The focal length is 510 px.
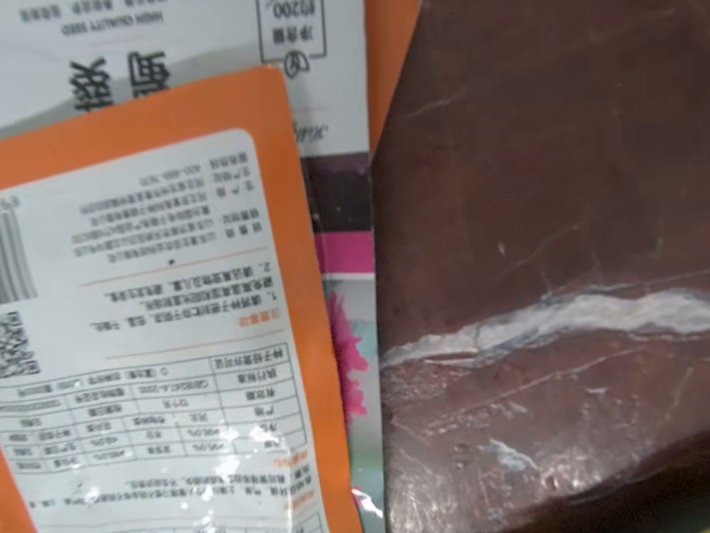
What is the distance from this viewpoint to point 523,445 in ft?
0.480

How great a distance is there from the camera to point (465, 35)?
13.1cm

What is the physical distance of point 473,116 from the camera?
134mm

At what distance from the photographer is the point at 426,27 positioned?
13.2cm

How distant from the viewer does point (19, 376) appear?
0.429 ft

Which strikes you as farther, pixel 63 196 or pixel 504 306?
pixel 504 306

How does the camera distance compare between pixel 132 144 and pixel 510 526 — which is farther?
pixel 510 526

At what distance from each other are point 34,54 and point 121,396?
8.0cm

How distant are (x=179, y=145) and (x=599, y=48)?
0.097 metres

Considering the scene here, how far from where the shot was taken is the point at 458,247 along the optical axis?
0.139 metres

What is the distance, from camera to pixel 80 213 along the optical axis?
12.0 cm

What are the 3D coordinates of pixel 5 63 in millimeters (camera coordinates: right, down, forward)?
(-84, -45, 121)

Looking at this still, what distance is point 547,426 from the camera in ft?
0.474

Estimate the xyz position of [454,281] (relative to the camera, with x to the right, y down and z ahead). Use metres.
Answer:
(0.026, 0.005, 0.141)

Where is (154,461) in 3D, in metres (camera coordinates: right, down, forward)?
(-0.056, 0.051, 0.135)

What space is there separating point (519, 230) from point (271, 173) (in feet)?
0.210

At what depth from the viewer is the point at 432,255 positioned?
0.141 metres

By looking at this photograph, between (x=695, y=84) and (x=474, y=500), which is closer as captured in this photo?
(x=695, y=84)

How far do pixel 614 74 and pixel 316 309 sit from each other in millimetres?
84

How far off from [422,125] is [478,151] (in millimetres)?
15
